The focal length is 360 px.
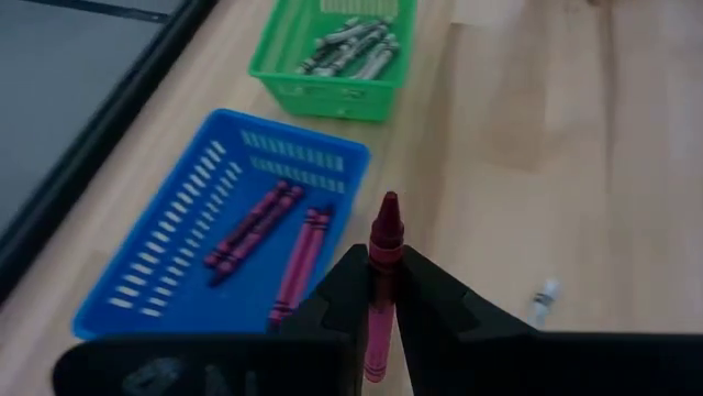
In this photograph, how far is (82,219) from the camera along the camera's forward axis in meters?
0.27

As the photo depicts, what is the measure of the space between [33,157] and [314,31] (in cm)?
121.9

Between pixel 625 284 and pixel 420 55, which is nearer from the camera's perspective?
pixel 625 284

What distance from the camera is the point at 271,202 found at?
10.12 inches

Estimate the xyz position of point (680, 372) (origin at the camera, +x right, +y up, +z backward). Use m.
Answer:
(0.033, -0.017, -0.036)

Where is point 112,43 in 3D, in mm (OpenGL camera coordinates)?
(-905, 590, -1320)

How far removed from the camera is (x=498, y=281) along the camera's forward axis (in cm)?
22.9

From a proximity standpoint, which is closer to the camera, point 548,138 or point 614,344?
point 614,344

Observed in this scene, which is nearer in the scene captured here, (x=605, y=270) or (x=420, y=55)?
(x=605, y=270)

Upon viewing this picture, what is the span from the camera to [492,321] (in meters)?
0.06

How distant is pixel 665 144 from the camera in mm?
264

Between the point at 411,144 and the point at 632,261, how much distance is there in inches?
6.59

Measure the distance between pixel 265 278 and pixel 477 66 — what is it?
0.25m

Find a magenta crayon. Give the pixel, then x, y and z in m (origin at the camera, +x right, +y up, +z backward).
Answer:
[381,276], at (0.007, -0.020, -0.094)

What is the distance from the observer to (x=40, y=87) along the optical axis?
1.23 metres

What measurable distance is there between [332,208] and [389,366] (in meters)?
0.11

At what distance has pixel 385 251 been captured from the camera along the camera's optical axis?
9.1 centimetres

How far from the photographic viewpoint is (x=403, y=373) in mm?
209
